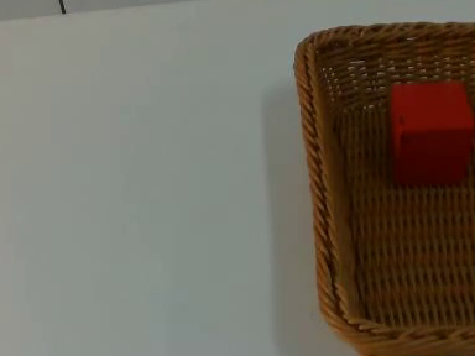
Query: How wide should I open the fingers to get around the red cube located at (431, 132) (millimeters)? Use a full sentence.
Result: The red cube located at (431, 132) is approximately 54 mm in width.
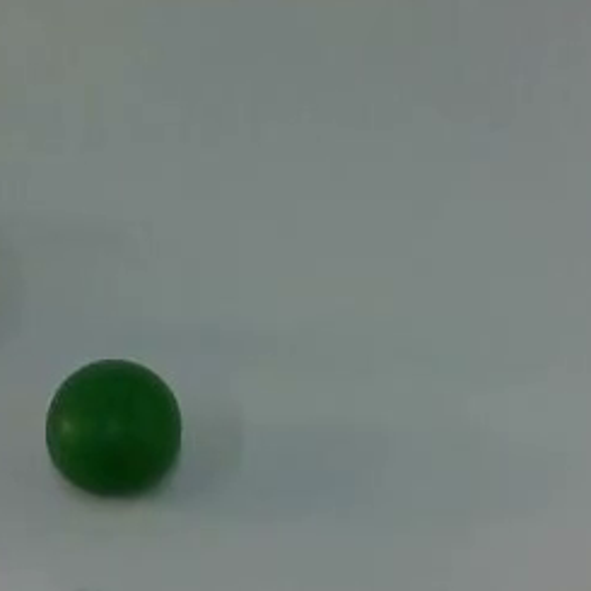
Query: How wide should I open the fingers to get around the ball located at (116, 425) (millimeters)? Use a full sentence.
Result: The ball located at (116, 425) is approximately 43 mm in width.
